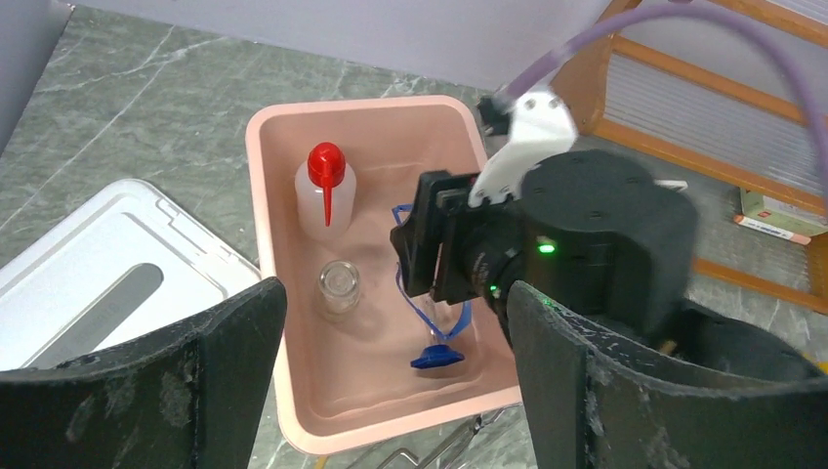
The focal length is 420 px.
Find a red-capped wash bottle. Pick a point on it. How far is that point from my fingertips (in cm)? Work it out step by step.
Where the fingertips would meet: pixel (395, 286), depth ≈ 14.9 cm
Red-capped wash bottle: pixel (326, 178), depth ≈ 36.3 cm
Forward = object depth - fingertip depth = 36.3 - 14.9 = 21.4 cm
Right of the fingertips ≈ -6.8 cm
Down from the fingertips ≈ -6.8 cm
Total distance = sqrt(forward^2 + right^2 + down^2) = sqrt(21.4^2 + (-6.8)^2 + (-6.8)^2) = 23.5 cm
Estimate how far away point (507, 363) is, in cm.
38.7
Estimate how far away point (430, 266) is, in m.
0.306
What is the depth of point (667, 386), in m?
0.058
